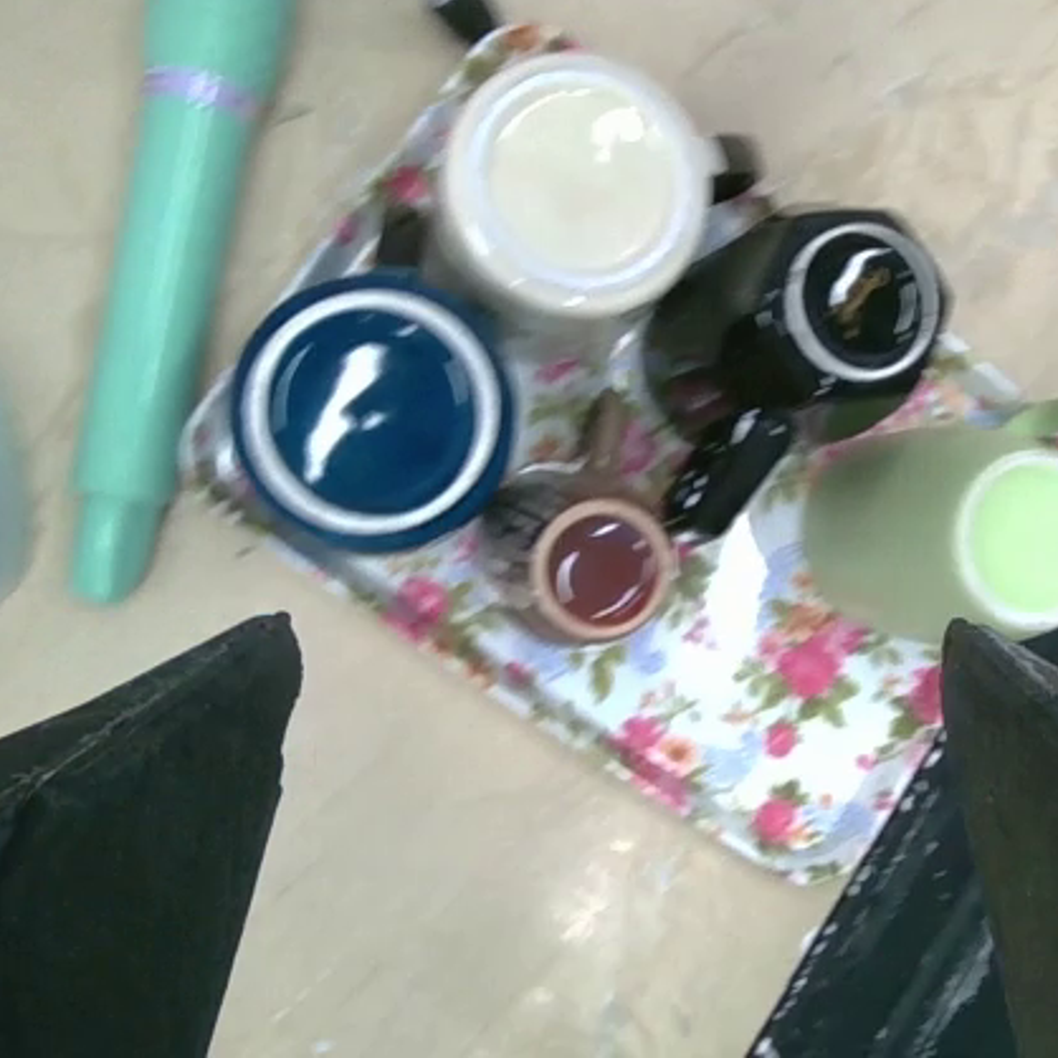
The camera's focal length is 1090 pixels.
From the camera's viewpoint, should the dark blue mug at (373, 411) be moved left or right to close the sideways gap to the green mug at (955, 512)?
right

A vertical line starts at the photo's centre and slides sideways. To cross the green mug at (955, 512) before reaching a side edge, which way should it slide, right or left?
right

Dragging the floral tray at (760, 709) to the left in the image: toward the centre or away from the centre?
toward the centre

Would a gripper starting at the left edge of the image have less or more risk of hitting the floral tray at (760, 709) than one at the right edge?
less

